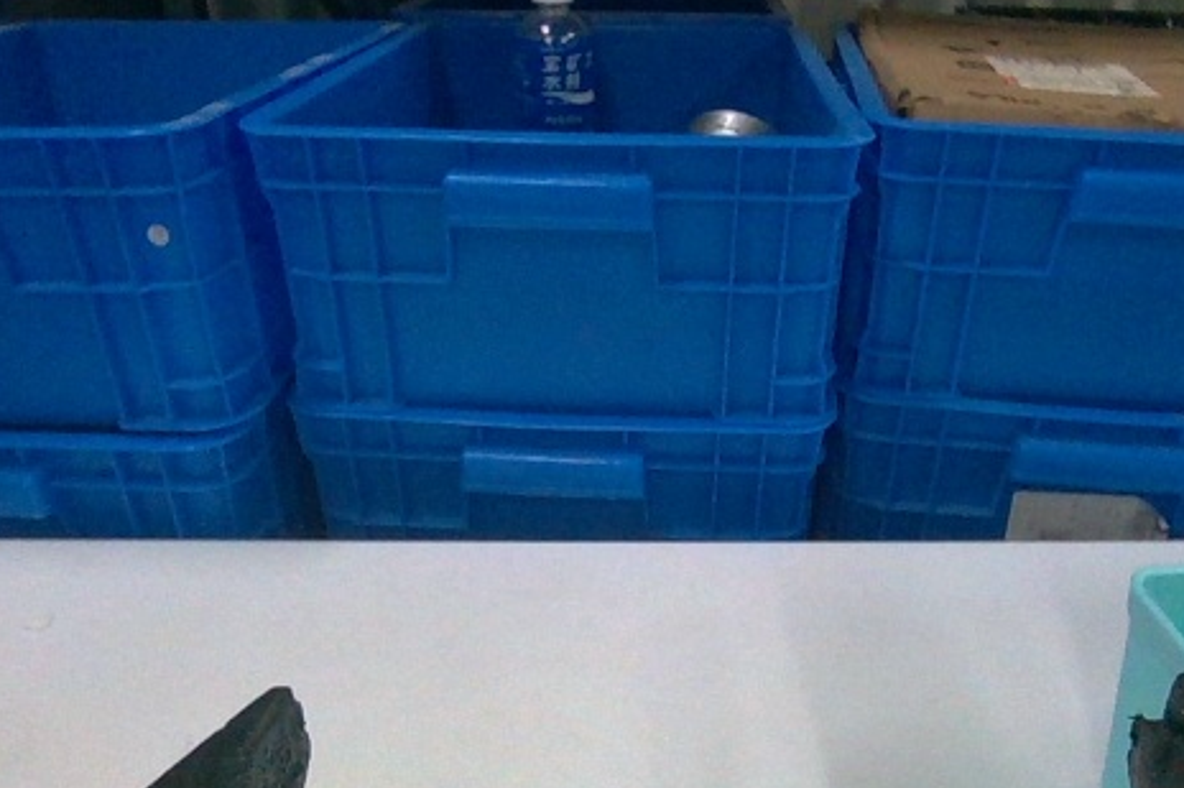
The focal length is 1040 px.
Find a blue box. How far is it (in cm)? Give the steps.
Location: (641, 266)
Edge pixels: (275, 214), (844, 221)
Span in pixels = √((844 - 275)² + (221 - 214)²) = 569 px
Actual span ≈ 29.2 cm
Distance from the camera = focal length × actual span / span in pixels = 1040 × 29.2 / 569 = 53.4 cm
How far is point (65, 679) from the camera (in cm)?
47.3
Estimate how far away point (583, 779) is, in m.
0.43
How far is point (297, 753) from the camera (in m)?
0.10
